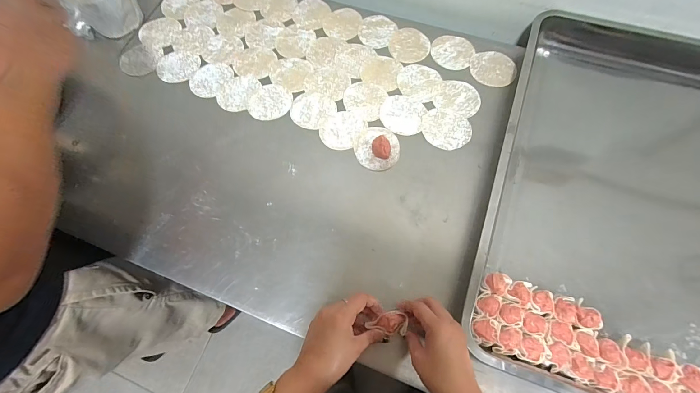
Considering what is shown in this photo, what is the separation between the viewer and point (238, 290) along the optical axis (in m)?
0.464

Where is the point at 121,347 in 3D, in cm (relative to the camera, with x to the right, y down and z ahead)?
(-42.3, 28.0, 59.3)

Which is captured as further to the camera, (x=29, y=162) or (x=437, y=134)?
(x=437, y=134)

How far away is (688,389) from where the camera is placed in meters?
0.373

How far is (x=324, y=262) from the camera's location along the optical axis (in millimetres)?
477

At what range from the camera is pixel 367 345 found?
0.395 meters

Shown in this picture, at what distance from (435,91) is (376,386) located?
992mm

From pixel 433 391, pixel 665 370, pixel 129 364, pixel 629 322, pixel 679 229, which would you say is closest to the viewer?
pixel 433 391

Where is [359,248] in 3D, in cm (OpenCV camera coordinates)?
(1.5, 7.8, 48.2)

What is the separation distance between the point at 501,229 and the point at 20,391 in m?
0.743

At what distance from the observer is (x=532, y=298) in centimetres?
41.3

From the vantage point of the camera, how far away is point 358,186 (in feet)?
1.687

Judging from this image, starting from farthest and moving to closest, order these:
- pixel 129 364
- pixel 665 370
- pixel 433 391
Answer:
pixel 129 364 → pixel 665 370 → pixel 433 391

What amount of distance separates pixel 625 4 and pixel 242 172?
69.9 cm

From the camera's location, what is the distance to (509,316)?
405mm

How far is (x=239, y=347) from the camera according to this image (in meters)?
1.120

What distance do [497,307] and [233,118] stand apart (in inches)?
20.02

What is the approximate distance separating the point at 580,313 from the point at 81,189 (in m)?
0.751

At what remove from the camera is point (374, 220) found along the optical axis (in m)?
0.494

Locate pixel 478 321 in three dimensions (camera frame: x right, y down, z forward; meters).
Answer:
(0.164, 0.159, 0.407)

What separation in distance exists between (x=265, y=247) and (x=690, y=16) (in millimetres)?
789

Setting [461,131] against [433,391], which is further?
[461,131]
